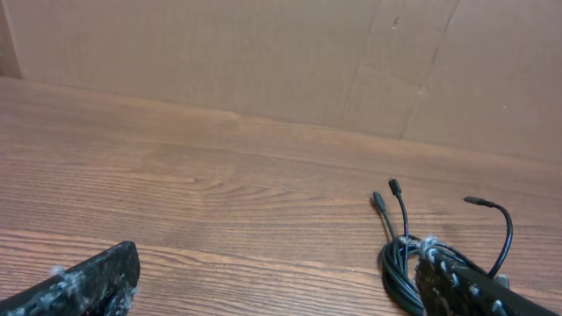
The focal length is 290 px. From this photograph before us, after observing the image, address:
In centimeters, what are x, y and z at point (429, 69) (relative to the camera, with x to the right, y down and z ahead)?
(29.5, -17.8, 56.6)

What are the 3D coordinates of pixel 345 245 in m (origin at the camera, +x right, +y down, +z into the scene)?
(0.073, 0.100, 0.330)

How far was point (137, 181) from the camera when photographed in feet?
1.202

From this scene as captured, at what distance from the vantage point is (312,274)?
289 mm

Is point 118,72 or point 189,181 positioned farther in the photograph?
point 118,72

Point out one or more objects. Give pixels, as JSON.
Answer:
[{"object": "cables", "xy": [397, 264]}]

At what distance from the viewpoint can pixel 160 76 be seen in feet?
1.826

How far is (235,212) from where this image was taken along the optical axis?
0.346 metres

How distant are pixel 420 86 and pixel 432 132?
119mm

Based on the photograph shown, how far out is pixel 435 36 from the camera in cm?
53.5

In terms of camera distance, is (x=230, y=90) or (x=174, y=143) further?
(x=230, y=90)

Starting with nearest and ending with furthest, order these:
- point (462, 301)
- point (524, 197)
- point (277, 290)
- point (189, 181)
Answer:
1. point (462, 301)
2. point (277, 290)
3. point (189, 181)
4. point (524, 197)

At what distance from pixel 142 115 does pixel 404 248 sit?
486 millimetres

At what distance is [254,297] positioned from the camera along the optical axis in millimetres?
257

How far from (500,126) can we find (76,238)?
0.794 m

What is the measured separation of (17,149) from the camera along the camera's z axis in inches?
15.08

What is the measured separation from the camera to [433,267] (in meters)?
0.085

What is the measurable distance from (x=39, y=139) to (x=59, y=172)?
4.01 inches
